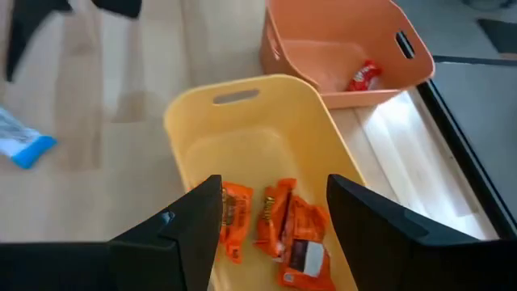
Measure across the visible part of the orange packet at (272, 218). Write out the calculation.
Physical size: about 7.0 cm
Opposite edges: (266, 253), (281, 179)
Size in pixels = sqrt((281 - 266)^2 + (253 - 179)^2) = 76 px
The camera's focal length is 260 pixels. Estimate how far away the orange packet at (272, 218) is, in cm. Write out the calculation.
Distance from the camera = focal length * physical size / size in pixels = 260 * 7.0 / 76 = 23.9 cm
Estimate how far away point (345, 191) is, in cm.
9.0
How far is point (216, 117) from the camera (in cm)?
26.2
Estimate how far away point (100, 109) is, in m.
0.27
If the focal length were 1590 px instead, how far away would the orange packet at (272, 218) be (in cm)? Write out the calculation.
Distance from the camera = focal length * physical size / size in pixels = 1590 * 7.0 / 76 = 146.4 cm
